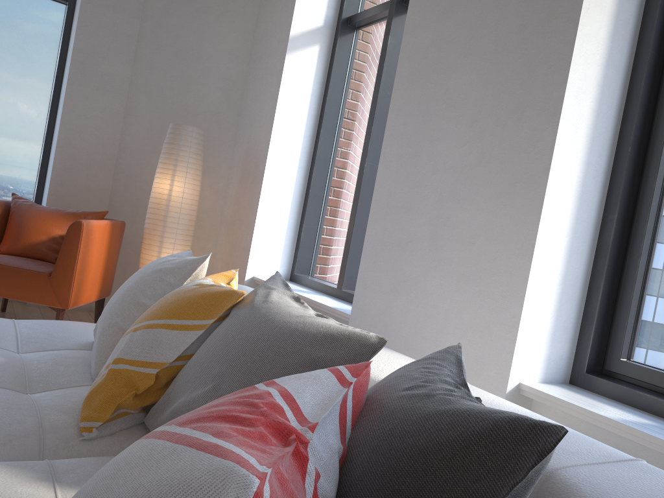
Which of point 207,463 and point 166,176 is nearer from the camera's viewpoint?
point 207,463

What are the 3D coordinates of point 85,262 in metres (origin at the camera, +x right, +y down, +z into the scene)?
(-1.49, 0.08, 3.48)

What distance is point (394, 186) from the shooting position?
2.68 metres

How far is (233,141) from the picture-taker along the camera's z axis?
4.45m

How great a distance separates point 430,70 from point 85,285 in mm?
2418

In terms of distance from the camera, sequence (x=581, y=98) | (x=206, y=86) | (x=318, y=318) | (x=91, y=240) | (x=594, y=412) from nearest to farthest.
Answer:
(x=318, y=318) < (x=594, y=412) < (x=581, y=98) < (x=91, y=240) < (x=206, y=86)

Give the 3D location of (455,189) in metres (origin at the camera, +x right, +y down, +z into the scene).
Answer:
(0.50, -0.24, 2.33)

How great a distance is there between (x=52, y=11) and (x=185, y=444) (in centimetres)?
519

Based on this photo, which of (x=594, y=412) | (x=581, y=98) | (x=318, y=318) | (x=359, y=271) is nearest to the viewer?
(x=318, y=318)

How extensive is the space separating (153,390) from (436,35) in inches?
77.2

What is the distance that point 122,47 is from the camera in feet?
15.1

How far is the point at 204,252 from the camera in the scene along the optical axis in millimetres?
4493

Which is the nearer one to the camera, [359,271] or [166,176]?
[359,271]

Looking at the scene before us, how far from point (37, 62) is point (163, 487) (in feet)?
16.8

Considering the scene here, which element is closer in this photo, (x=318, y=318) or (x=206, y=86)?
(x=318, y=318)

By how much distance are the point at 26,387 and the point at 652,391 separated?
200 centimetres

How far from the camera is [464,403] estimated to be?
0.68 metres

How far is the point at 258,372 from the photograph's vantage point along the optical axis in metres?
1.15

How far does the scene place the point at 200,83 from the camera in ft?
14.8

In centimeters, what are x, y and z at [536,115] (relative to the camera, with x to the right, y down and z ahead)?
(73, -47, 204)

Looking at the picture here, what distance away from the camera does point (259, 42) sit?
170 inches

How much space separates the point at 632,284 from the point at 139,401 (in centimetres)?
172

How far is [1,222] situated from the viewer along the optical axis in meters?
3.84
